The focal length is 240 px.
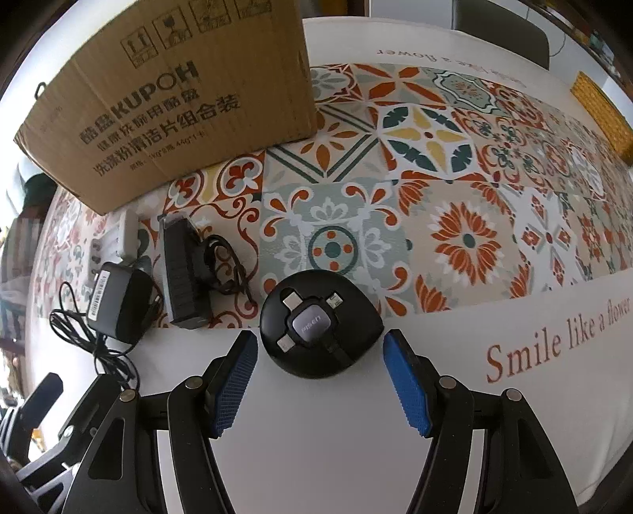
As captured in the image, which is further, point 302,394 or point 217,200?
point 217,200

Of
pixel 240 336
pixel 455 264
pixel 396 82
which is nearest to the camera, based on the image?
pixel 240 336

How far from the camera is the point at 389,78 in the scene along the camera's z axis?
7.82 inches

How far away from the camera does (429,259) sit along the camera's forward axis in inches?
5.46

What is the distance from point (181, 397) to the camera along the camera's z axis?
6.2cm

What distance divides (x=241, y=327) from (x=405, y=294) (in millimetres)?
98

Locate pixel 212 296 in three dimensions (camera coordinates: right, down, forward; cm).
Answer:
(-6.9, 1.5, 14.5)

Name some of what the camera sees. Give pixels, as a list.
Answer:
- woven yellow basket (601, 110)

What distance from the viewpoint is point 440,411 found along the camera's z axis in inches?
2.46

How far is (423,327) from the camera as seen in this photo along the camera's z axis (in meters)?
0.13

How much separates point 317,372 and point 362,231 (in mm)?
87

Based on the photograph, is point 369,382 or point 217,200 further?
point 217,200

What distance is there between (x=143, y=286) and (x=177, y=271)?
4.8 centimetres

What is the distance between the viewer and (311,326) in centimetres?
10.8

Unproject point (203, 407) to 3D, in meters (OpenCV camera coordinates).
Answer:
(-0.039, 0.045, 0.065)

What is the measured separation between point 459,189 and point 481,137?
84 mm

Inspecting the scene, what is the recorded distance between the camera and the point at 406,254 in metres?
0.14

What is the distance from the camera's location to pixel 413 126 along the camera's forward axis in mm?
172
